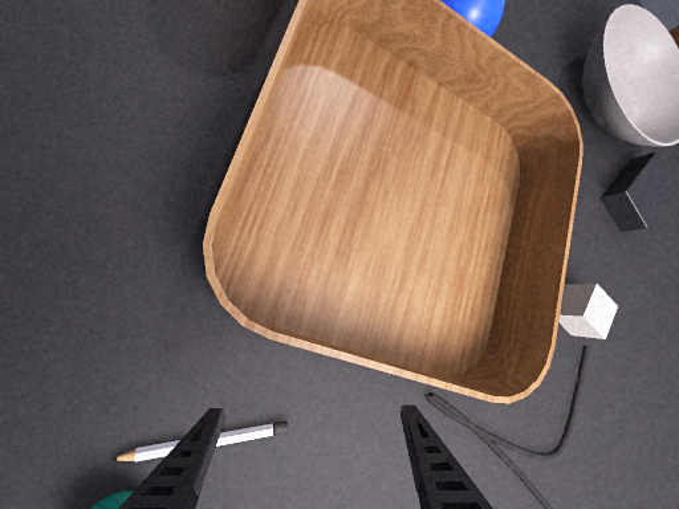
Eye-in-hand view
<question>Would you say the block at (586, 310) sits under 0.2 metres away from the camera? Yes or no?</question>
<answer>No</answer>
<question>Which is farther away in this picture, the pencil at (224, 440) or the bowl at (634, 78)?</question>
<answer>The bowl</answer>
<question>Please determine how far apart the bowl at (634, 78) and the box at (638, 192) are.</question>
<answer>Approximately 0.164 metres</answer>
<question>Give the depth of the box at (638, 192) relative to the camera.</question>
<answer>Approximately 0.364 metres</answer>
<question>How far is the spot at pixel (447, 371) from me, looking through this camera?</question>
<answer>Approximately 0.276 metres</answer>
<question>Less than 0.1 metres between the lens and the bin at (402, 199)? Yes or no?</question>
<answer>No</answer>
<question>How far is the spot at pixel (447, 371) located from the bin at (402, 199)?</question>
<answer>Approximately 0.149 metres</answer>
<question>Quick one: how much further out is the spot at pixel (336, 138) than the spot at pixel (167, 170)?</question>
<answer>Approximately 0.044 metres</answer>
